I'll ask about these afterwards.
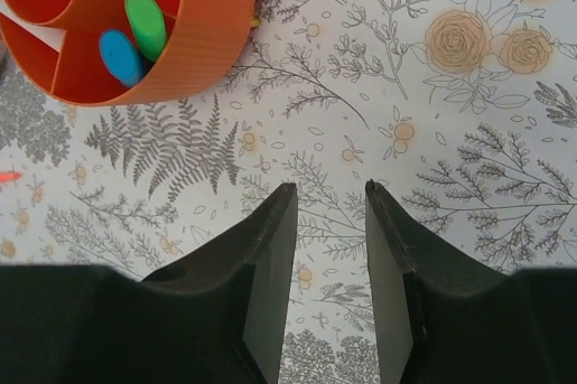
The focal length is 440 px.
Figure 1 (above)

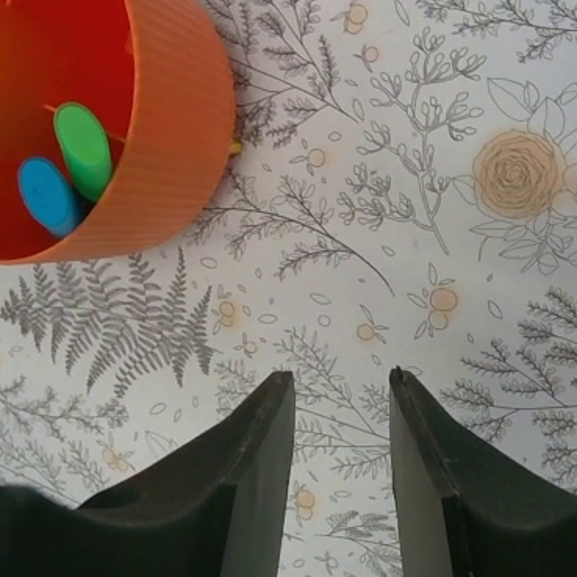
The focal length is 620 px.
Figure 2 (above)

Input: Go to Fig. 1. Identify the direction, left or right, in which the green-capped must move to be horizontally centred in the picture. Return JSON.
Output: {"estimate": "right"}
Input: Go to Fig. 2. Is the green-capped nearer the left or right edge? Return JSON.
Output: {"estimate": "left"}
